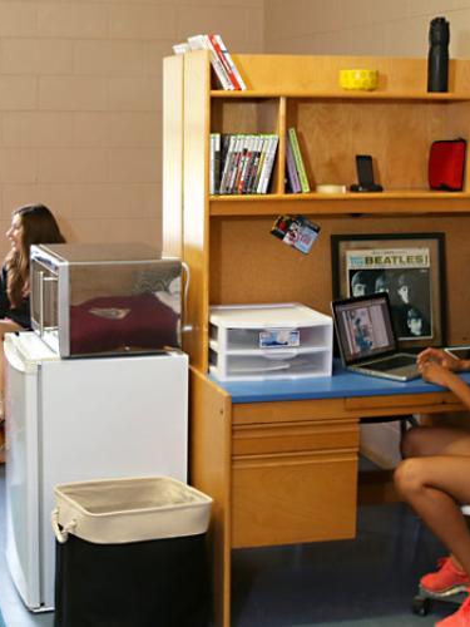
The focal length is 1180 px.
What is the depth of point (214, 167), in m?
3.711
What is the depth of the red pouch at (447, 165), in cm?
402.3
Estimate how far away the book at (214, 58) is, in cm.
366.0
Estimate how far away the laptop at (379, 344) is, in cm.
396.9
